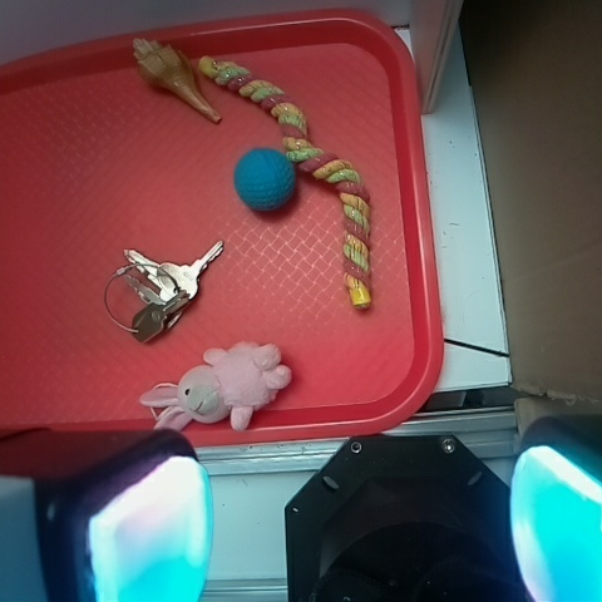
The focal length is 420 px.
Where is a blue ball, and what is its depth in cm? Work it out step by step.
Location: (266, 178)
Opposite edges: (264, 148), (264, 211)
Size in the image = 211 - 148 = 63 px
Real size ≈ 4.0 cm
Distance from the camera = focal length · real size / size in the image = 420 · 4.0 / 63 = 26.7 cm
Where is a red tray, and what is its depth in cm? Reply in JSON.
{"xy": [39, 188], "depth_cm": 30.5}
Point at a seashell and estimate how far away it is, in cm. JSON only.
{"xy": [174, 73], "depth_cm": 29.1}
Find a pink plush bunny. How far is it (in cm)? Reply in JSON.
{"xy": [227, 386], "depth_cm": 26.7}
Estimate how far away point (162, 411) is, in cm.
28.8
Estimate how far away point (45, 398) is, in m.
0.29
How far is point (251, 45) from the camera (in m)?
0.31
